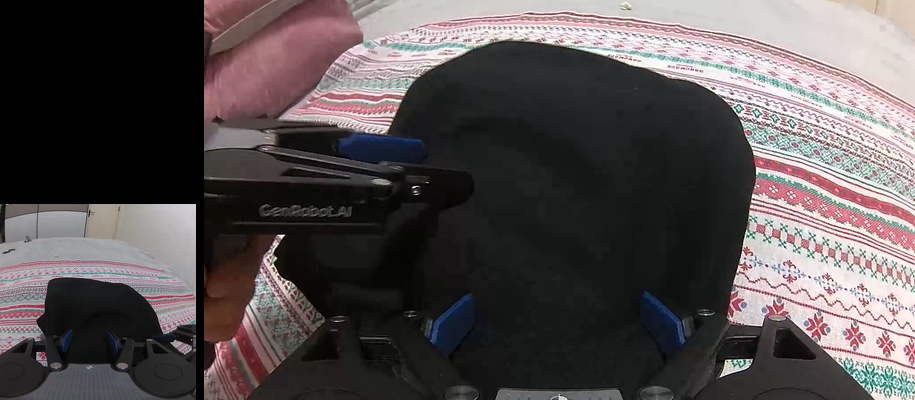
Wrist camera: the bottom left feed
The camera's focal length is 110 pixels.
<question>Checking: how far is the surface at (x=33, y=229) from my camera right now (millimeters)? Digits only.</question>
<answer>1366</answer>
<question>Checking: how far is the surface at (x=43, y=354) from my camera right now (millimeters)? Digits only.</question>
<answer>150</answer>
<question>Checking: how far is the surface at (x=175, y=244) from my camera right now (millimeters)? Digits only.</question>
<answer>1139</answer>
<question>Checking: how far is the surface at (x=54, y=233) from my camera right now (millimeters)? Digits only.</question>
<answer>1555</answer>
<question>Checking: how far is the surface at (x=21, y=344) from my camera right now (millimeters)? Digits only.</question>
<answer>78</answer>
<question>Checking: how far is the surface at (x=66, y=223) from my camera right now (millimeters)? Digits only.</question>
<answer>1528</answer>
